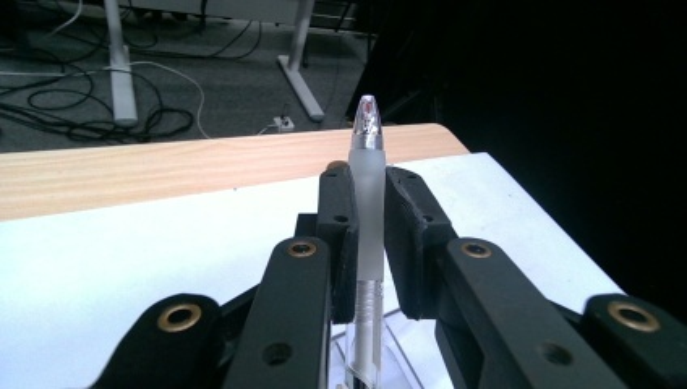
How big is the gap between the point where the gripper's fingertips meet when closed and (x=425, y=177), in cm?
35.8

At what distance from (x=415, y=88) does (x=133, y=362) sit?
1.424 m

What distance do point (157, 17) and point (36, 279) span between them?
1.874 metres

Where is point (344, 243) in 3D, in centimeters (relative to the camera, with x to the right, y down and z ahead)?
(0.0, 1.1, 8.0)

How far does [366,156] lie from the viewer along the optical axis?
111 mm

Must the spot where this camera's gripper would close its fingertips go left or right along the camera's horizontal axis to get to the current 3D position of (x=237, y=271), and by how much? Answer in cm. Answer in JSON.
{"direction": "left", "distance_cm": 9.8}

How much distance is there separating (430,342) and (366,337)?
232 millimetres

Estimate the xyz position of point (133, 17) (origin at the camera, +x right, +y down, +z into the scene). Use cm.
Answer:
(-99.3, -84.1, 164.8)

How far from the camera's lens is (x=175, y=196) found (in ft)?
1.142

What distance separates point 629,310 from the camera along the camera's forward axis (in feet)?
0.200

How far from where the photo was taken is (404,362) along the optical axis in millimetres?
282

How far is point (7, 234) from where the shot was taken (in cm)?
25.8

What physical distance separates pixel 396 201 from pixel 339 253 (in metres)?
0.024

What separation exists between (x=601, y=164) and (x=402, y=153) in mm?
554

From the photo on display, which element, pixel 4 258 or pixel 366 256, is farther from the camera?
pixel 4 258

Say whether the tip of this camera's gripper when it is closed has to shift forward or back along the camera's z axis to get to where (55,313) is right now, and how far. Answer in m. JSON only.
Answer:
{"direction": "forward", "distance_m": 0.121}

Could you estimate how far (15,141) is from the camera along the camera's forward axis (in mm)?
1023

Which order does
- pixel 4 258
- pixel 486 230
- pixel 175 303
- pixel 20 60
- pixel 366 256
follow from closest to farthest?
pixel 175 303, pixel 366 256, pixel 4 258, pixel 486 230, pixel 20 60

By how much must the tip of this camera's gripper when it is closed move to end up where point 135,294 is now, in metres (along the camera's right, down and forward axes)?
(-0.163, 0.071, 0.144)

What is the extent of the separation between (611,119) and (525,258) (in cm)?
55.5

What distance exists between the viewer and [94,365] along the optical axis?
221 mm

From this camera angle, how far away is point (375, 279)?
100 millimetres

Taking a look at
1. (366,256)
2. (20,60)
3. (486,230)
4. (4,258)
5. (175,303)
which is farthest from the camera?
(20,60)

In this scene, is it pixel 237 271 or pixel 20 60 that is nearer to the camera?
pixel 237 271

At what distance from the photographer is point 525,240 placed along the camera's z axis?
434mm

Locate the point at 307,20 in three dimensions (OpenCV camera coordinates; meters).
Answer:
(-0.162, -0.770, 1.545)

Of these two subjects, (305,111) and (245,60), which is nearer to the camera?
(305,111)
